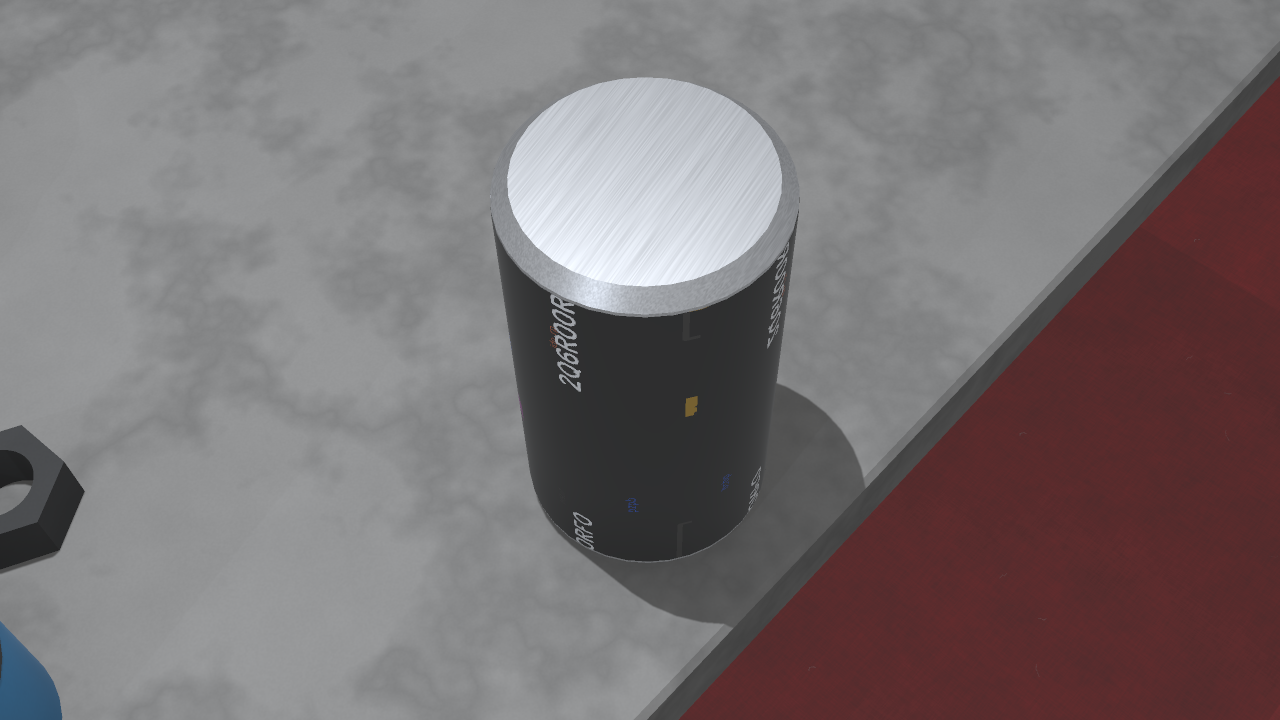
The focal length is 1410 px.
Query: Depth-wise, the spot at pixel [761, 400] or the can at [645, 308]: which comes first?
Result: the can at [645, 308]
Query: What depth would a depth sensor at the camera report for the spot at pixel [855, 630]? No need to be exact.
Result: about 128 cm
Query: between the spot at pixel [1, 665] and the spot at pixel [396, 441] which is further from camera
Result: the spot at pixel [396, 441]
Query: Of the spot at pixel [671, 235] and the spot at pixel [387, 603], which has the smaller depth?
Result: the spot at pixel [671, 235]
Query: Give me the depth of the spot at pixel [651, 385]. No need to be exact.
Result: about 31 cm
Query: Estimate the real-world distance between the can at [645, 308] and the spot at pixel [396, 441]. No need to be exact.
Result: about 14 cm
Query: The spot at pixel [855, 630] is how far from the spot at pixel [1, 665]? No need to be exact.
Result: about 103 cm
